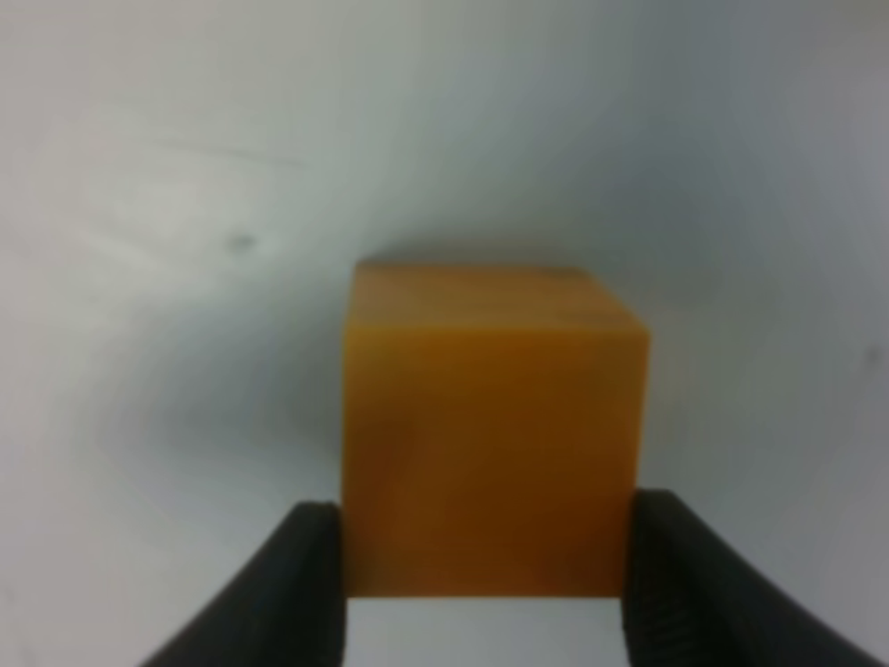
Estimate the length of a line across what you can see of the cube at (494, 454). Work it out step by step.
Physical size ~ 5.2 cm
Opposite edges: (493, 595), (497, 267)
Size in pixels = sqrt((497 - 493)**2 + (595 - 267)**2) = 328 px
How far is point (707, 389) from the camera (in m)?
0.15
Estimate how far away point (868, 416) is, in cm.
15.7
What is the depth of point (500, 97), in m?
0.14
